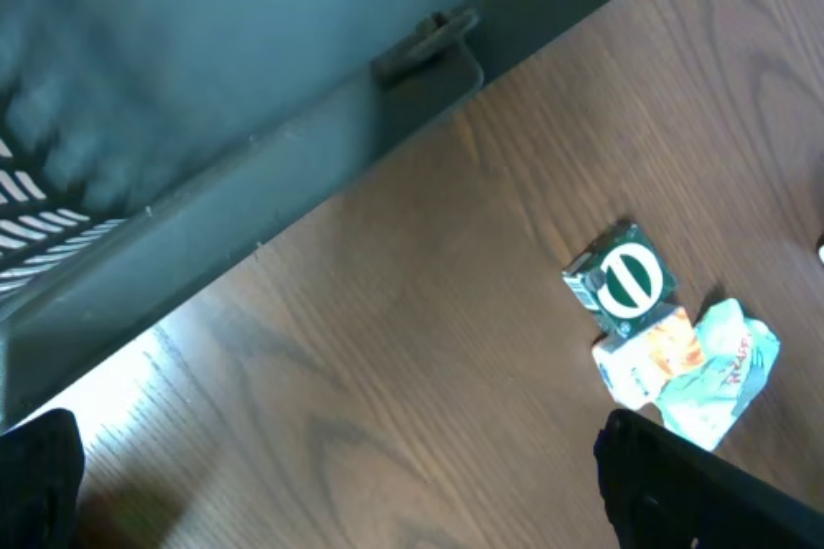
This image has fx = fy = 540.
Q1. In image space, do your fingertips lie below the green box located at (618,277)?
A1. yes

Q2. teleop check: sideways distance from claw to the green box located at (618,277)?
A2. 21.2 cm to the right

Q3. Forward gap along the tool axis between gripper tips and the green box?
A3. about 27.9 cm

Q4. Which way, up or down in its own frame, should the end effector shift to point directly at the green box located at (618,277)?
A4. down

